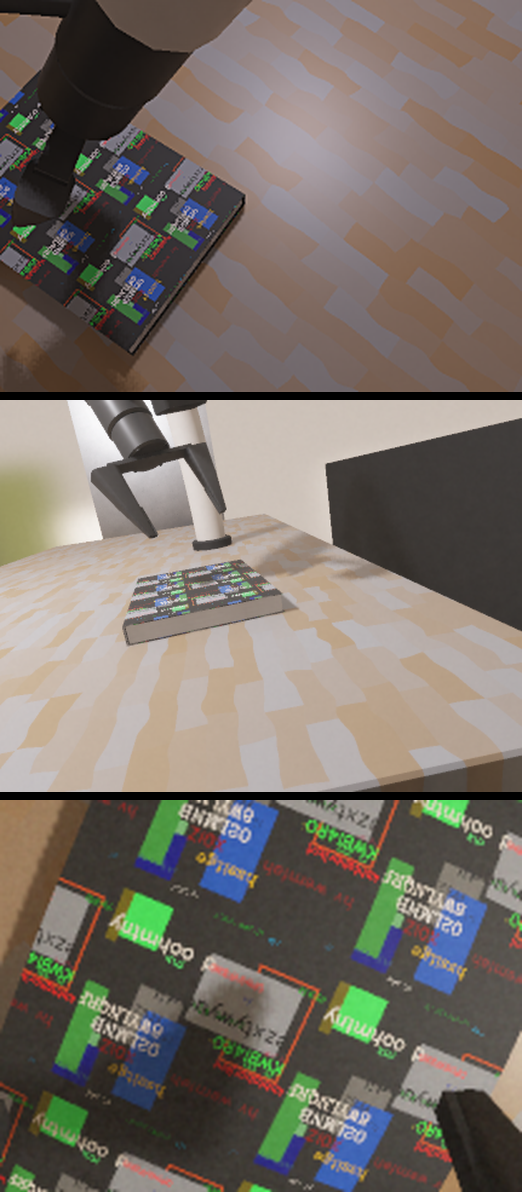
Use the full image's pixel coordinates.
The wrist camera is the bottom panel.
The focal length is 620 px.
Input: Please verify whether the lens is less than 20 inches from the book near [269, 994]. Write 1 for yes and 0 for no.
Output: 1
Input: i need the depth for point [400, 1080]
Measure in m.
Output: 0.189 metres
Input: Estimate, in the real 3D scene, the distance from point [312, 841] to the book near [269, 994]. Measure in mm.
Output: 47 millimetres
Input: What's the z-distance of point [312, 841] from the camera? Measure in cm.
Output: 17.8 centimetres
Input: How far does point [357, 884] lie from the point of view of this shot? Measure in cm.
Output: 18.0 centimetres
